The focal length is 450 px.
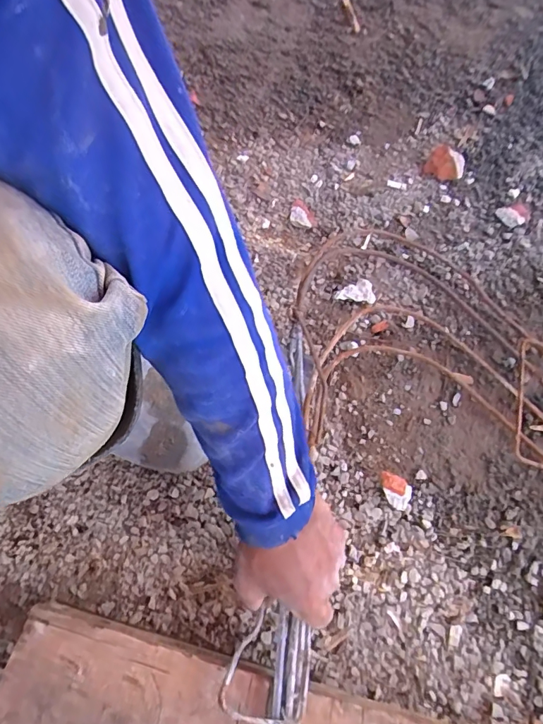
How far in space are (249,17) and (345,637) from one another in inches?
37.01

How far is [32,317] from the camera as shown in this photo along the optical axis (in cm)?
14.2

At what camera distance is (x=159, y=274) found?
213 millimetres

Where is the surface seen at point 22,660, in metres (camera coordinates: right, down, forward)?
(-0.210, 0.252, 0.382)

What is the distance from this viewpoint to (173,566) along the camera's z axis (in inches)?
18.37

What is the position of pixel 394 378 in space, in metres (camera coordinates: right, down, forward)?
(0.153, 0.021, 0.562)

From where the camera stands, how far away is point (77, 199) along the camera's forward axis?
17.3cm

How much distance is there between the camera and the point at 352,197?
68.1 cm

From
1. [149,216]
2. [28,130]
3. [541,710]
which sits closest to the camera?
[28,130]

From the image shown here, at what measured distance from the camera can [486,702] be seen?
429 mm

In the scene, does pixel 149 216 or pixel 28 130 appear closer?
pixel 28 130

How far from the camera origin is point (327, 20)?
2.678 feet

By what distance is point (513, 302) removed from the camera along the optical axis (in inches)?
24.32

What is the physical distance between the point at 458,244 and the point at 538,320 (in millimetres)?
152

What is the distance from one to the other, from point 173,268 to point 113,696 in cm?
37.1

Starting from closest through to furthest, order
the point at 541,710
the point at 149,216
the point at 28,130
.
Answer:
the point at 28,130 < the point at 149,216 < the point at 541,710

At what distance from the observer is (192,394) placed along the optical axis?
0.919 ft

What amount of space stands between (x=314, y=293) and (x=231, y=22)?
541 mm

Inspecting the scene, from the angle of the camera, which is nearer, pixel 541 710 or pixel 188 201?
pixel 188 201

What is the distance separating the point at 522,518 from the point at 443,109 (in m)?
0.679

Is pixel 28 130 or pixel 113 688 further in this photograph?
pixel 113 688

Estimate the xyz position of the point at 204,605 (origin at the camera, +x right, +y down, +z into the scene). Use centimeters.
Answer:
(-6.6, 23.9, 44.5)
